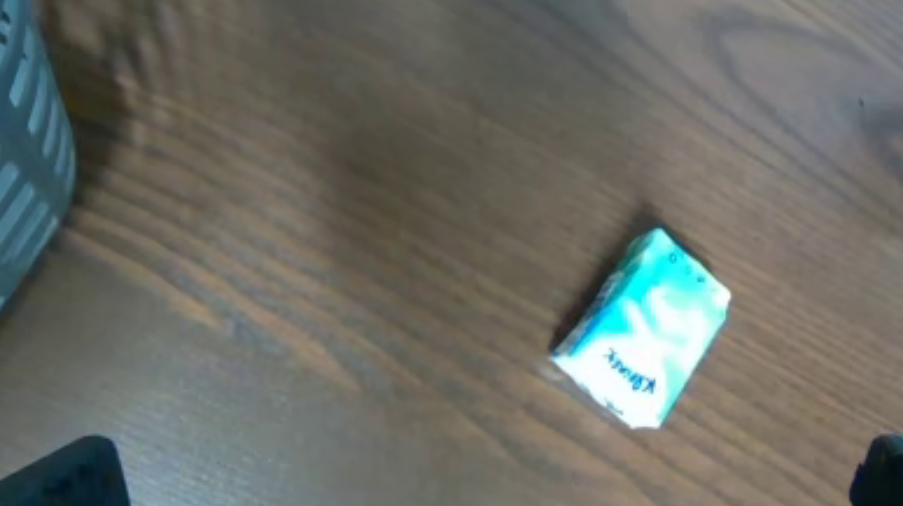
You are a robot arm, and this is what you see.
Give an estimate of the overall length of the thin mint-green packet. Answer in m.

0.077

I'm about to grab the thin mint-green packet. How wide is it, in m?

0.052

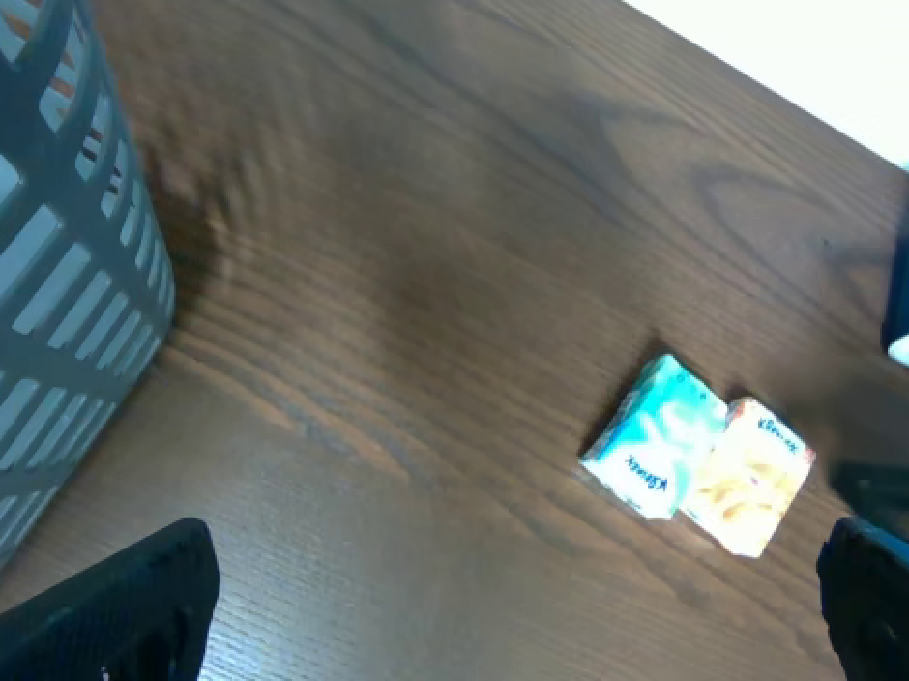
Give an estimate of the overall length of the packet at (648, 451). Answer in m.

0.078

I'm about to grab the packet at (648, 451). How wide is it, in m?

0.050

